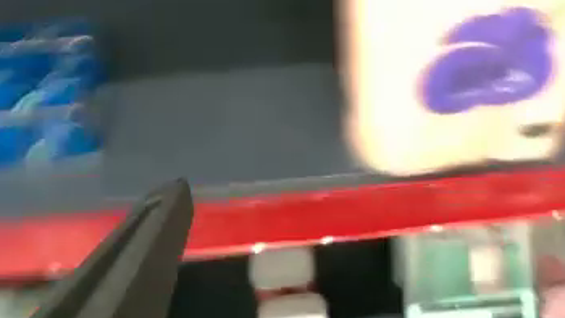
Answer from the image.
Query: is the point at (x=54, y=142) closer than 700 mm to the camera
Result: yes
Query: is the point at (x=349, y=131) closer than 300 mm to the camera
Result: no
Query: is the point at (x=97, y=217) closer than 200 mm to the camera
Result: no
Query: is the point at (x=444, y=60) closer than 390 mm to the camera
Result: yes
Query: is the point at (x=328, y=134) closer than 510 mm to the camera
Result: yes
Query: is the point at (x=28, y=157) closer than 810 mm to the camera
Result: yes
